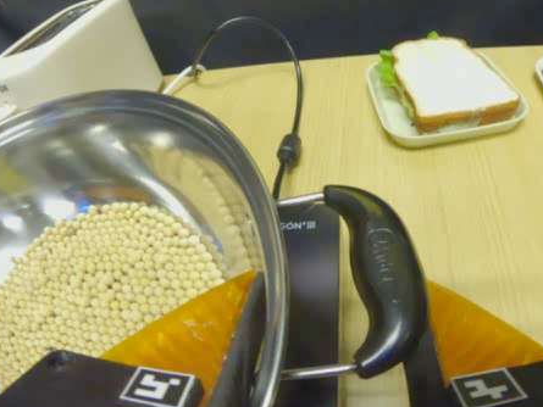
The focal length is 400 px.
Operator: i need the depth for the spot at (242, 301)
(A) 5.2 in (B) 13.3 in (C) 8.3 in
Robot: A
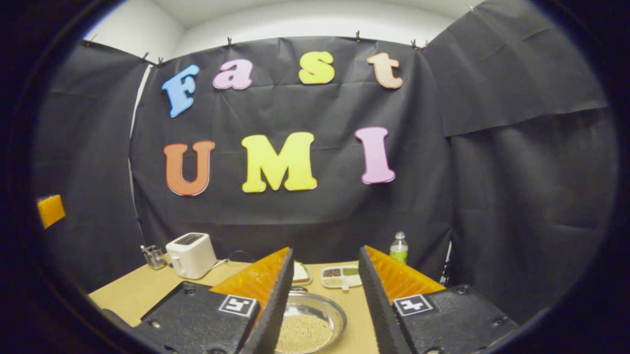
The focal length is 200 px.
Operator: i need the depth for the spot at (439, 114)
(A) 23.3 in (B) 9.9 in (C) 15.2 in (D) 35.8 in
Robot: D
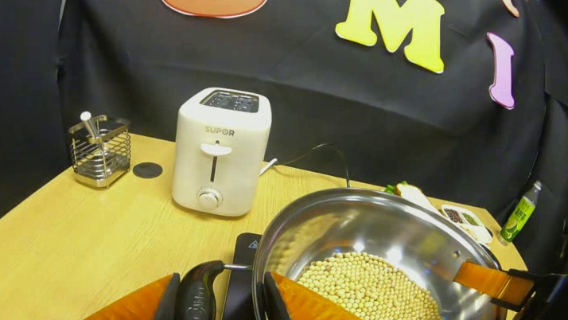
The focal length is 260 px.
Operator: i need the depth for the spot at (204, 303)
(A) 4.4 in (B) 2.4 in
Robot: A
